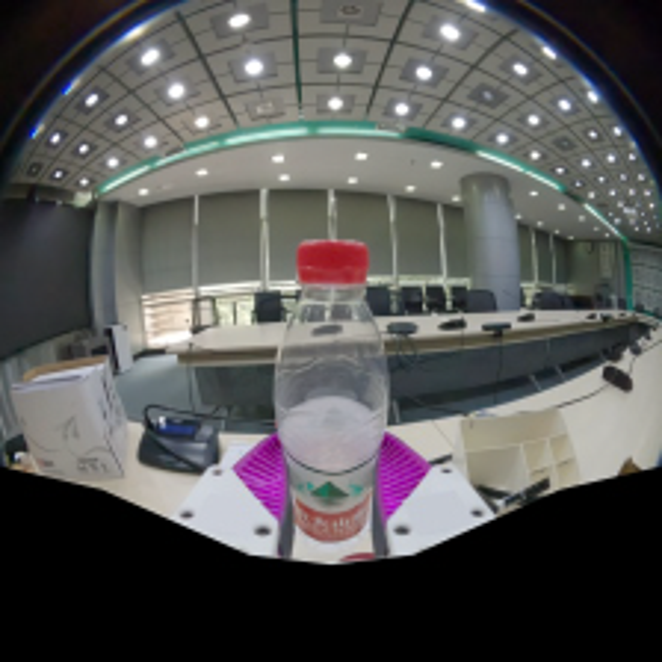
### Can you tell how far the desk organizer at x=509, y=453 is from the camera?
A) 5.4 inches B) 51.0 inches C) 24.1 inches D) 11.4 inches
D)

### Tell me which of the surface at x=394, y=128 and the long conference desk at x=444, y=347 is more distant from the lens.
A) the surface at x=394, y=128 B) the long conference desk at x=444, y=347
A)

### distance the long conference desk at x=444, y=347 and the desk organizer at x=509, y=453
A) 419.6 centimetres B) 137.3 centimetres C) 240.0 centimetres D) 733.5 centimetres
B)

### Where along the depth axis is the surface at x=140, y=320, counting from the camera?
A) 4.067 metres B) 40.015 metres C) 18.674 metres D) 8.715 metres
A)

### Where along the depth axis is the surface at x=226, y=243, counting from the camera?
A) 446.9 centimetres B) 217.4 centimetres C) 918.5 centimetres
A)

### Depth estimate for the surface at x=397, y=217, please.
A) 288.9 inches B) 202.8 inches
B)

